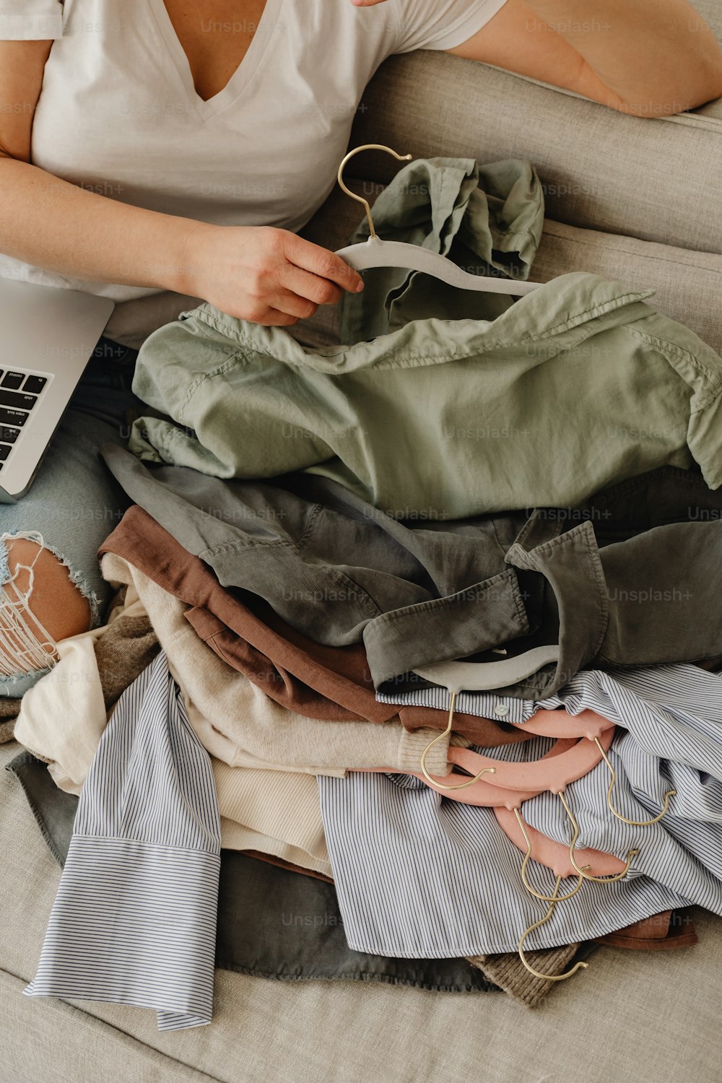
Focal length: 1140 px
Checking: how far is the hanger hook at (538, 926) from my camera right now in mm? Roughly is fine. Just the number.
843

how far away is the point at (409, 625) from the camera in this shot
Measure in mm. Roughly is fine. Just the number.
873

Estimate the distance from the camera to the point at (480, 583). Measure in mm. Roughly is fine. Just the number.
899

From the camera, how far is the point at (208, 536) in mm? Roughly is fine. Just the number.
910

